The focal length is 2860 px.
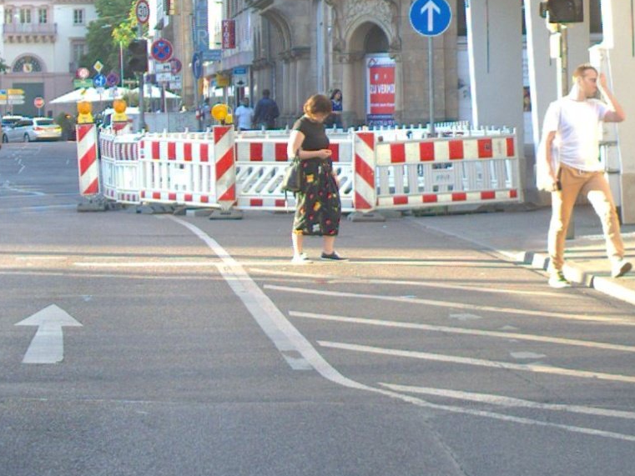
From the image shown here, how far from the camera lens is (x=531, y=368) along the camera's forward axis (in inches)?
685

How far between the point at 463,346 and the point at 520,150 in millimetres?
19610

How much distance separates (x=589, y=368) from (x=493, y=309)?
4566 millimetres

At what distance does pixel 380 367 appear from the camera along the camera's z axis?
56.5 ft

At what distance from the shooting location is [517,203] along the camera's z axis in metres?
38.3

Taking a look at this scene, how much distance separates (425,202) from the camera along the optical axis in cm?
3789

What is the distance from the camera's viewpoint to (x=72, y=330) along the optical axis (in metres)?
19.5

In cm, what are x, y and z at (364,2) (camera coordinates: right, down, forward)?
(114, -568, 6934)

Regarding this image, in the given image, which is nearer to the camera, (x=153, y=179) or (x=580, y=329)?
(x=580, y=329)

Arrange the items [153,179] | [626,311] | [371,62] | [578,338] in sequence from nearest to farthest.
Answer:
[578,338], [626,311], [153,179], [371,62]

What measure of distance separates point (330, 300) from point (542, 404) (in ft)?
23.5

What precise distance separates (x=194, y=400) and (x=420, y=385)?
1556 millimetres

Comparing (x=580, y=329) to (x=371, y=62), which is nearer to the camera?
(x=580, y=329)

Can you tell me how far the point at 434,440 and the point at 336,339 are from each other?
5.77 meters

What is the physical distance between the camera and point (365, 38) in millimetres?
69437

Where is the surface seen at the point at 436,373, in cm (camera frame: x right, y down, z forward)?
(71, 80, 1694)

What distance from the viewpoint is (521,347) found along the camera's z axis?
61.4 ft

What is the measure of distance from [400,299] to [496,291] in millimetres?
1310

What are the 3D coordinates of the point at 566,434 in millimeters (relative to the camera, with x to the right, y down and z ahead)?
(1195, 942, 13806)

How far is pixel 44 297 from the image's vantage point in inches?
898

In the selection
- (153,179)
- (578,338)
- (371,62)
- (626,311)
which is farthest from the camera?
(371,62)

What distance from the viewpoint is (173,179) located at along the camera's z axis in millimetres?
40482
